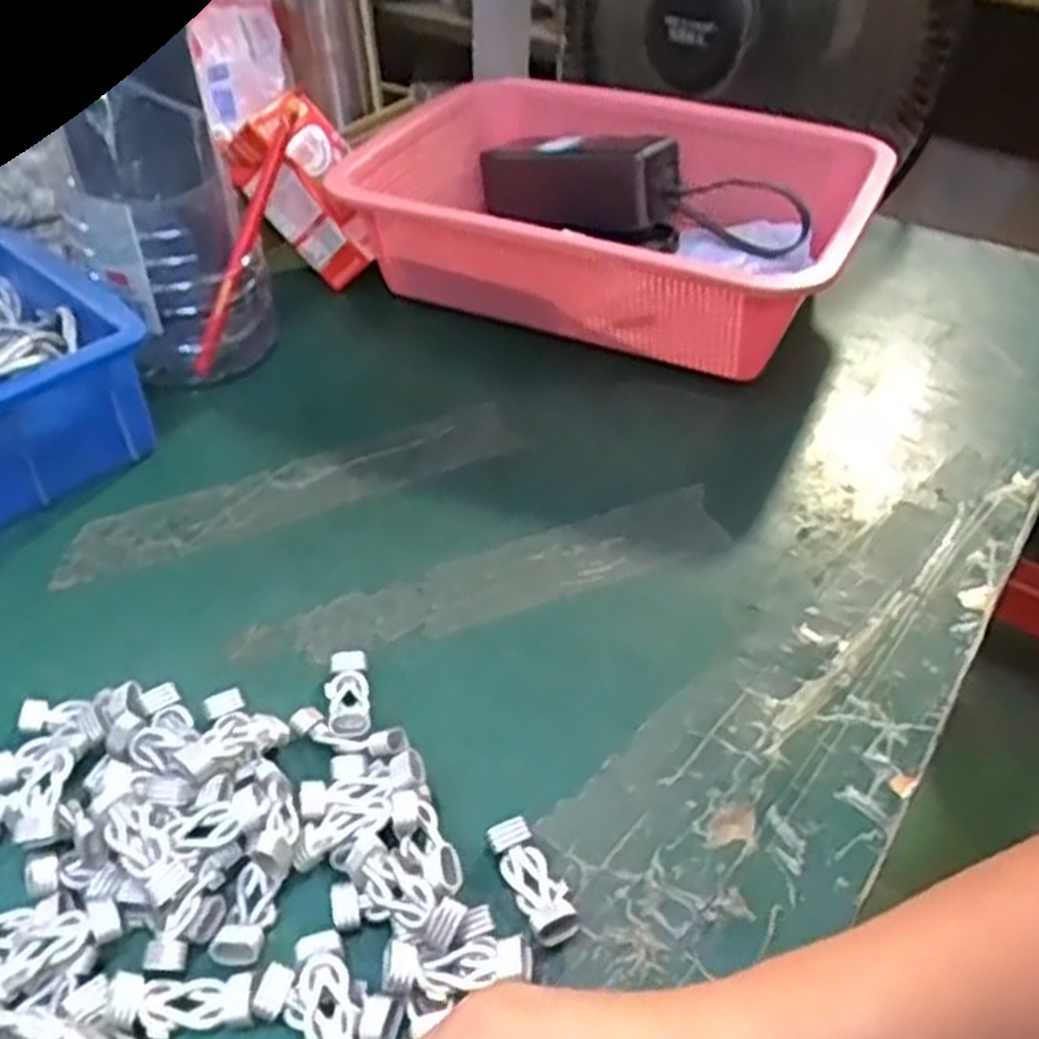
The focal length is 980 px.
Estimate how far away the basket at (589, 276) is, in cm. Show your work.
Edge pixels: (352, 150), (838, 269)
Actual span ≈ 31.5 cm
Span in pixels = √((838 − 352)² + (269 − 150)²) = 500 px
Distance from the camera = focal length × actual span / span in pixels = 980 × 31.5 / 500 = 61.7 cm
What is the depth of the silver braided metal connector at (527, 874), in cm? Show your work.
Edge pixels: (501, 821), (566, 940)
Actual span ≈ 4.5 cm
Span in pixels = √((566 − 501)² + (940 − 821)²) = 136 px
Distance from the camera = focal length × actual span / span in pixels = 980 × 4.5 / 136 = 32.4 cm
